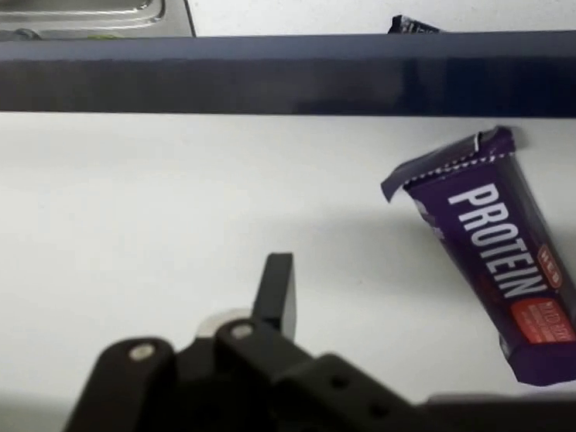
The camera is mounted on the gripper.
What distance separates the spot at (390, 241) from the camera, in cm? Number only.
23.5
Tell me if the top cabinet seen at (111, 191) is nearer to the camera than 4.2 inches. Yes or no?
no
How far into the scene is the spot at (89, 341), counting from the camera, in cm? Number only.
35.4
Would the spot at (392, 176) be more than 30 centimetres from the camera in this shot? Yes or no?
no
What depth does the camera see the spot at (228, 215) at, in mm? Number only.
251
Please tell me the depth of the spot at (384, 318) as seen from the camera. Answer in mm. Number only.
268
